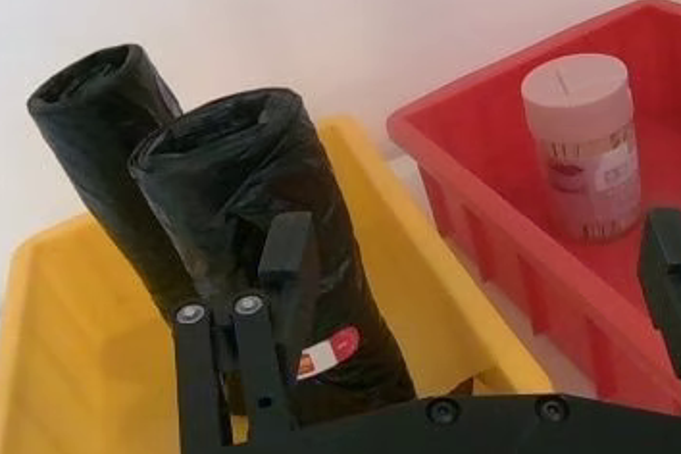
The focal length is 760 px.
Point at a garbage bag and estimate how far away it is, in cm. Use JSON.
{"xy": [239, 160], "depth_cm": 19.3}
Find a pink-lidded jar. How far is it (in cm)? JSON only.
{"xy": [578, 97], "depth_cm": 34.9}
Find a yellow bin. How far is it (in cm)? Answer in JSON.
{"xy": [77, 447], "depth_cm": 32.5}
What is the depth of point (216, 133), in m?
0.213
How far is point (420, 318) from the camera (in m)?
0.339
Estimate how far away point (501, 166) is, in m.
0.441
